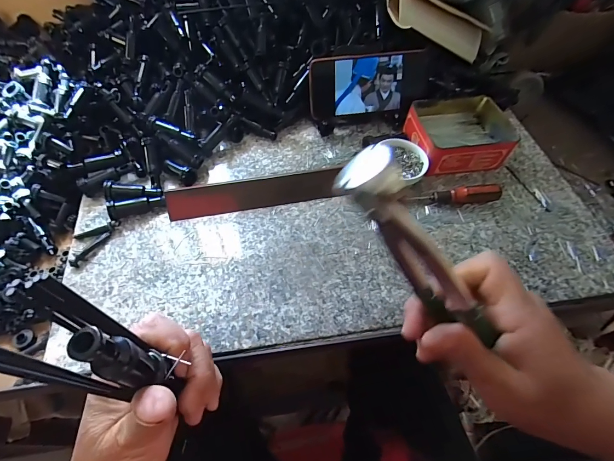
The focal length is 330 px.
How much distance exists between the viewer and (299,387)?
0.96 m

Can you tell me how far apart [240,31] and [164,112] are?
7.09 inches

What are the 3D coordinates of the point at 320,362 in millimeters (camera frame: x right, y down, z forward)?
(37, 389, 985)

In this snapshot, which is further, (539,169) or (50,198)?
(539,169)

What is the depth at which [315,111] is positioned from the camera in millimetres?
480

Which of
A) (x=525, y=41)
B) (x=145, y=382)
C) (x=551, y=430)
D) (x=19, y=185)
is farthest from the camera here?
(x=525, y=41)

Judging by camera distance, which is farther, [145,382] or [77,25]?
[77,25]

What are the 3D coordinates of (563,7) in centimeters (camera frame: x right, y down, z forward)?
(43.4, -37.8, 58.3)

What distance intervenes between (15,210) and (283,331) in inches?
13.92

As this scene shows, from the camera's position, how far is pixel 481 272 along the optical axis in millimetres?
194

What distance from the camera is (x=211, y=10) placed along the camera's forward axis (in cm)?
49.4

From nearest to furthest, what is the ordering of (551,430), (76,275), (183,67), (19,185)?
(551,430), (76,275), (19,185), (183,67)

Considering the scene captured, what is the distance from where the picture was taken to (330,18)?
1.684 ft

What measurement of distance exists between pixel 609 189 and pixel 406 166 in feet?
1.05

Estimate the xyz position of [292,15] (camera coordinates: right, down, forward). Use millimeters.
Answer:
(-23, -322, 498)

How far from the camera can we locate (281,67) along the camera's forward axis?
489 millimetres

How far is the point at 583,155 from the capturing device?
0.56 metres

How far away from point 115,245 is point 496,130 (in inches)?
20.66

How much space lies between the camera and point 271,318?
1.119ft

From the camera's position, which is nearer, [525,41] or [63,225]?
[63,225]

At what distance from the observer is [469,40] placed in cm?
60.9

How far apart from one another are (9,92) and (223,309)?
0.42m

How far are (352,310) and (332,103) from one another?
29.5 cm
